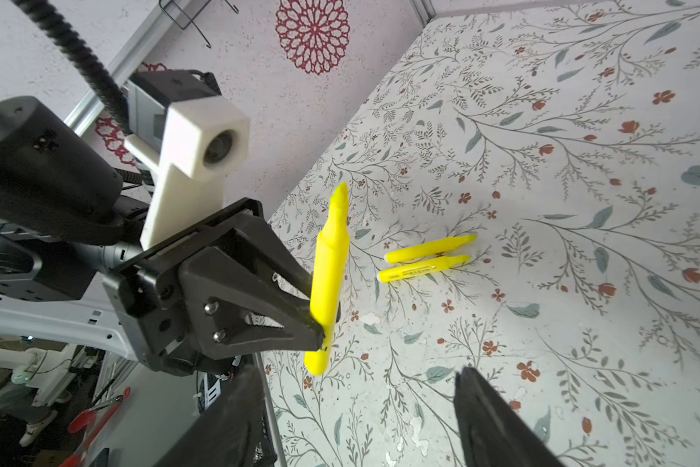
From the wrist camera, does the yellow pen at [436, 264] show up left or right of the gripper?
[A] right
[B] left
A
how far is the yellow pen at [436, 264] in front of gripper along the direction its pointing
[A] 92.9 cm
[B] 11.4 cm
[C] 23.0 cm
[D] 46.2 cm
C
